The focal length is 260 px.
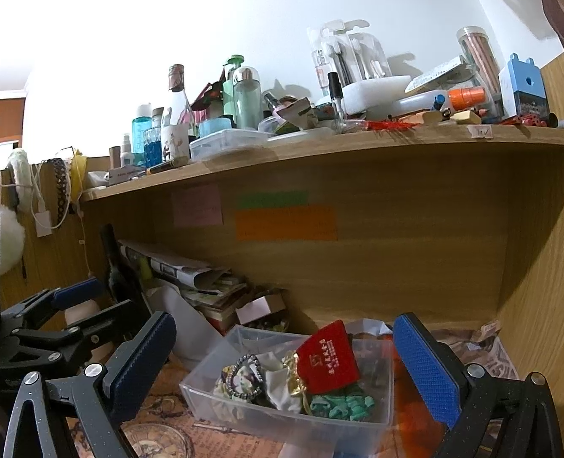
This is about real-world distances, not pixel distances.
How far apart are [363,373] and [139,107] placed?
0.64 meters

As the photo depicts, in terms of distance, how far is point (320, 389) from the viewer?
251 mm

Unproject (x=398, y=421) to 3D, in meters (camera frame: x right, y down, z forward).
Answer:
(0.153, 0.250, 0.246)

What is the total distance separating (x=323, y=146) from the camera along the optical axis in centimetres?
21.3

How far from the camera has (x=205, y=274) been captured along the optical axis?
0.50 metres

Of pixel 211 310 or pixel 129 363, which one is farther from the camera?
pixel 211 310

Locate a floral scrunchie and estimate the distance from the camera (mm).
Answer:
(244,379), 287 mm

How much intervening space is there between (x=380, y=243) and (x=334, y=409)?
0.28 m

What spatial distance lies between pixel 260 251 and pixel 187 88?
0.42 m

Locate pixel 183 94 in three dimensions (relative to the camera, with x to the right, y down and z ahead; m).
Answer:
(-0.147, -0.204, 0.333)

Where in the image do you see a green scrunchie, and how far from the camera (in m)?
(343, 406), 0.238 m

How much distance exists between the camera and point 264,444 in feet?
0.79

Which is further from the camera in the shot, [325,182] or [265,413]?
[325,182]

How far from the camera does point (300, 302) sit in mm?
504

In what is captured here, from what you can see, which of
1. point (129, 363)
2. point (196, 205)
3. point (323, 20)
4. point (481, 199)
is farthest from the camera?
point (196, 205)

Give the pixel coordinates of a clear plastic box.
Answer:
[223,402]

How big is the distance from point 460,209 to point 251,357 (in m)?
0.39

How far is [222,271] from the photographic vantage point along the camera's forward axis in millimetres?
534

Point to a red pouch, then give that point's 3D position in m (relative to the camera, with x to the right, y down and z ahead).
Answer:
(328,362), at (0.053, 0.151, 0.264)

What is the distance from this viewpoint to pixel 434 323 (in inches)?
15.73

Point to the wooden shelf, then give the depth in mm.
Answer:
(333, 145), 209 mm

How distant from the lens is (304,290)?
1.623 feet
